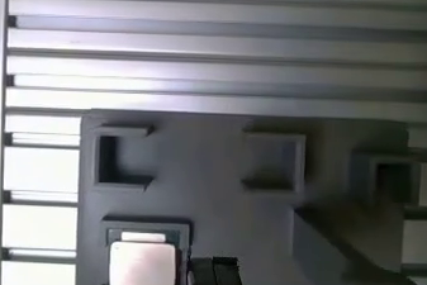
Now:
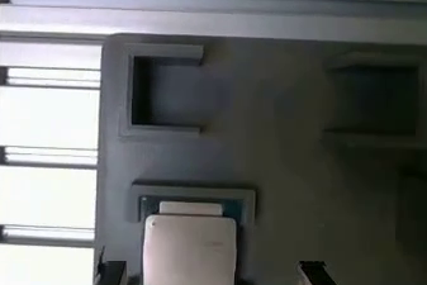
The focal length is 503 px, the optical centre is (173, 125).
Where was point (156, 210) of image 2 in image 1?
[119, 238]
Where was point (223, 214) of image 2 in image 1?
[166, 241]
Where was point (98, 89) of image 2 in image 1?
[78, 148]
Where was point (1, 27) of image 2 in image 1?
[8, 104]
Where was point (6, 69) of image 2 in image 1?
[12, 133]
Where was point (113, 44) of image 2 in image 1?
[87, 123]
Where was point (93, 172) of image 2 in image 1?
[74, 209]
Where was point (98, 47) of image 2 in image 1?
[78, 119]
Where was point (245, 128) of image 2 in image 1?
[184, 178]
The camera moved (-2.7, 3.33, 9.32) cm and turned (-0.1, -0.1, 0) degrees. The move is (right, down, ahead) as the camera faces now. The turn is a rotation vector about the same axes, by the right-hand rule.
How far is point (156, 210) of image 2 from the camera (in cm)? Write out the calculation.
In image 1: (119, 238)
Lens distortion: small
With the camera's turn undone = (119, 238) rotated by (0.1, 0.1, 0) degrees = (120, 237)
Parallax in x = 120 - 156 = -36 px
Pixels from centre = 120 - 173 = -53 px
Depth = (focal length · move right - pixels from centre · move ahead) / parallax = (503 · (-2.7) - (-53) · 9.32) / (-36) = (-1358.1 - (-493.96)) / (-36) = -864.14 / (-36) = 24.0 cm
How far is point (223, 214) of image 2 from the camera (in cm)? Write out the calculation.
In image 1: (166, 241)
Lens distortion: small
With the camera's turn undone = (166, 241) rotated by (0.1, 0.1, 0) degrees = (167, 240)
Parallax in x = 167 - 223 = -56 px
Pixels from centre = 167 - 173 = -6 px
Depth = (focal length · move right - pixels from centre · move ahead) / parallax = (503 · (-2.7) - (-6) · 9.32) / (-56) = (-1358.1 - (-55.92)) / (-56) = -1302.18 / (-56) = 23.3 cm
